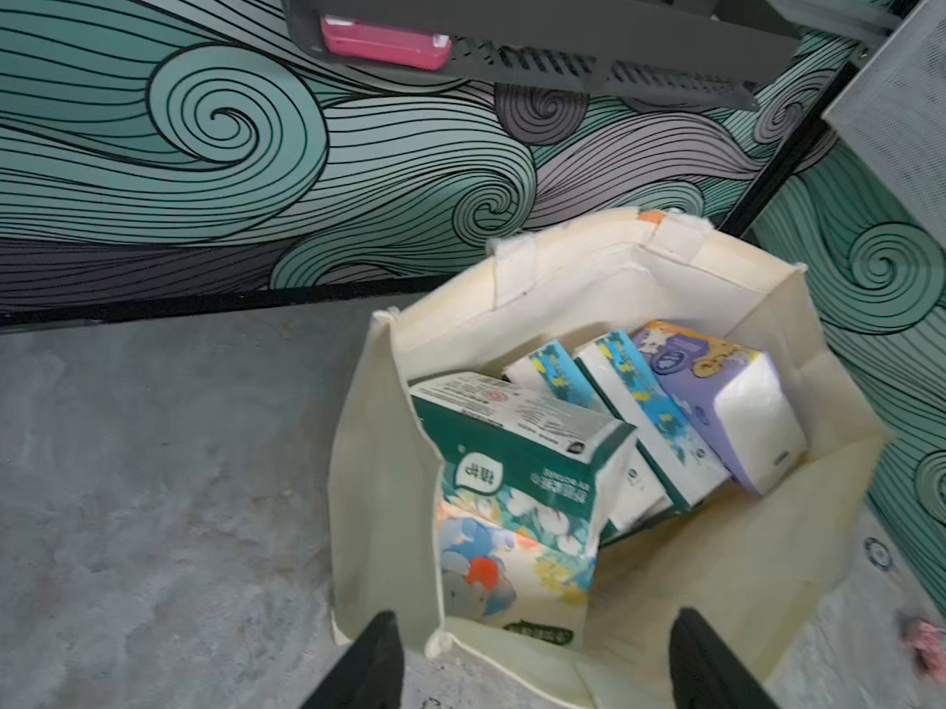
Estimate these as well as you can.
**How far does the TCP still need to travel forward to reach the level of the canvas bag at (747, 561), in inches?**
about 6.1 in

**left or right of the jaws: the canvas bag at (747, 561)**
right

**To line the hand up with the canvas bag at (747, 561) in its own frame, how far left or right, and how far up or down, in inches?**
right by 5.5 in / down by 6.4 in

